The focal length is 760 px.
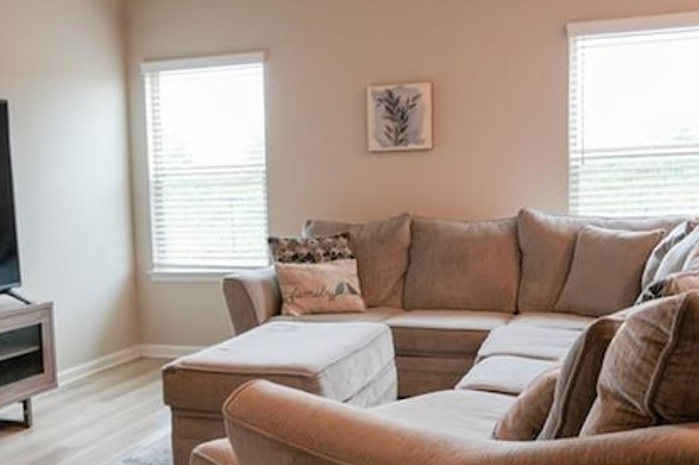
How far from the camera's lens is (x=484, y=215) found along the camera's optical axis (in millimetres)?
4691

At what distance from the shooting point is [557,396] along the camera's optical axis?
1267 mm

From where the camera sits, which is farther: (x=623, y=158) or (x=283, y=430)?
(x=623, y=158)

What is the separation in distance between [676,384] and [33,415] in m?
3.56

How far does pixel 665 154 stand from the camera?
14.5 feet

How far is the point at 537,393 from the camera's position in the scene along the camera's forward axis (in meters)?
1.41

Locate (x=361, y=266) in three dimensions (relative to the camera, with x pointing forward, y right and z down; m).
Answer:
(4.42, 0.07, 0.20)

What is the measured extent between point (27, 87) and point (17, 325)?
152cm

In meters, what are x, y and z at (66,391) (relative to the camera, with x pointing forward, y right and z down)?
(4.32, -1.66, 0.93)

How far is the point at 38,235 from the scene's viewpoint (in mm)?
4315

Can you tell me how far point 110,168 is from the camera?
5.10 metres

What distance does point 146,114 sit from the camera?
529 centimetres

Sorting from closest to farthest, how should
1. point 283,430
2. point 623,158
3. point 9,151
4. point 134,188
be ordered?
point 283,430
point 9,151
point 623,158
point 134,188

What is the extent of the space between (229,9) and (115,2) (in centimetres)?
80

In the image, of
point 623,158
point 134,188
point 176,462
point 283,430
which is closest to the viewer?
point 283,430

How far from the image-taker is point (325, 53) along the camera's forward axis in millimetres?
4943

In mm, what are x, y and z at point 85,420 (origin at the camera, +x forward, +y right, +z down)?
(3745, -1348, 957)

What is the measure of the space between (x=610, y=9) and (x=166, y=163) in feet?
9.76

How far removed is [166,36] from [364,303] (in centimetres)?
239

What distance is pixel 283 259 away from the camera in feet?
13.9

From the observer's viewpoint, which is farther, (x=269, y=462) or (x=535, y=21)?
(x=535, y=21)

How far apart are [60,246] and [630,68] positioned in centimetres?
348

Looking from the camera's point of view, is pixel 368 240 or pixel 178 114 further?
pixel 178 114
